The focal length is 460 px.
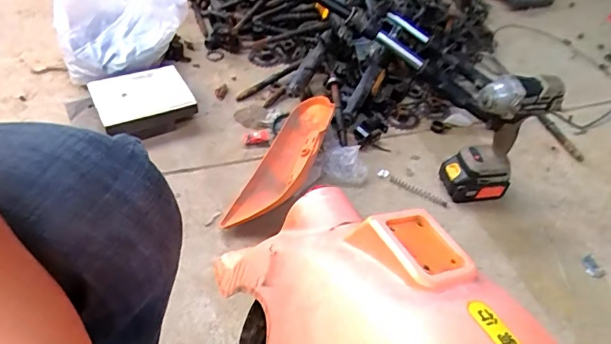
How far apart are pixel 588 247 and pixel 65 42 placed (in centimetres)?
113.6

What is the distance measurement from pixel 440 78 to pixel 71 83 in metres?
0.850

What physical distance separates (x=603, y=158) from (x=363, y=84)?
0.539 meters

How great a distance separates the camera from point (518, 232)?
0.825 meters

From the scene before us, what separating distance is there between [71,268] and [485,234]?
0.737 m

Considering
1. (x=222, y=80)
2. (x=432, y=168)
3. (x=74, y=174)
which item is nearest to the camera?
(x=74, y=174)

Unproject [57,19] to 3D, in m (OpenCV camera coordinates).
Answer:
(-0.555, -0.342, 1.032)

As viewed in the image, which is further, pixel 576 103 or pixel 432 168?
pixel 576 103

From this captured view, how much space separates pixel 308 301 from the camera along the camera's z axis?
29.9cm

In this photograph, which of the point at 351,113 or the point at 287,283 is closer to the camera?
the point at 287,283

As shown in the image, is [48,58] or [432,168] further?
[48,58]

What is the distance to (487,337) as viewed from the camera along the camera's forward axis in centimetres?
25.3

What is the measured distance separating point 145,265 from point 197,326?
0.455 m

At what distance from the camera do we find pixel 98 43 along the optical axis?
103.0 centimetres

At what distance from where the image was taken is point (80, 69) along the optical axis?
1.012 meters

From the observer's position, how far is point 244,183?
862 mm

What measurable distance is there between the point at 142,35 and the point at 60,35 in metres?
0.176

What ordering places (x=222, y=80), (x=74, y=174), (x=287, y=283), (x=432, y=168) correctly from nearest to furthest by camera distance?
(x=74, y=174), (x=287, y=283), (x=432, y=168), (x=222, y=80)

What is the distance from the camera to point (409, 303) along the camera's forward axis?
0.267 m

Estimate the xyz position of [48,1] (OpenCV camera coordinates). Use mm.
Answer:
(-754, -501, 1352)

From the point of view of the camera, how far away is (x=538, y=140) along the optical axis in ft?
3.329

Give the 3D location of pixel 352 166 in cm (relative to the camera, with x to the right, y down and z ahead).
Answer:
(8.9, -1.0, 86.9)

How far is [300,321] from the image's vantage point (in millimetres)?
293
